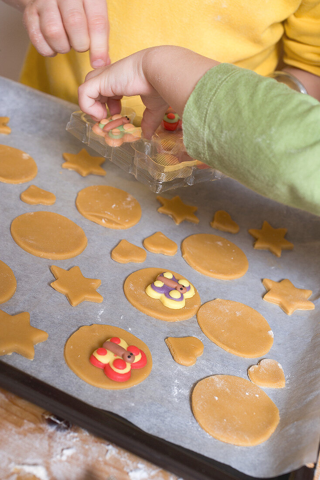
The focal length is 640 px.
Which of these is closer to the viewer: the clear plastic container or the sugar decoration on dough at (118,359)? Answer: the sugar decoration on dough
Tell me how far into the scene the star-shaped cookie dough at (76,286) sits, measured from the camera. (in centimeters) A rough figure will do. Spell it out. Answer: forty-nine centimetres
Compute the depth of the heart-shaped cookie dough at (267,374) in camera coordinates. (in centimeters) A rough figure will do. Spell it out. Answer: forty-seven centimetres
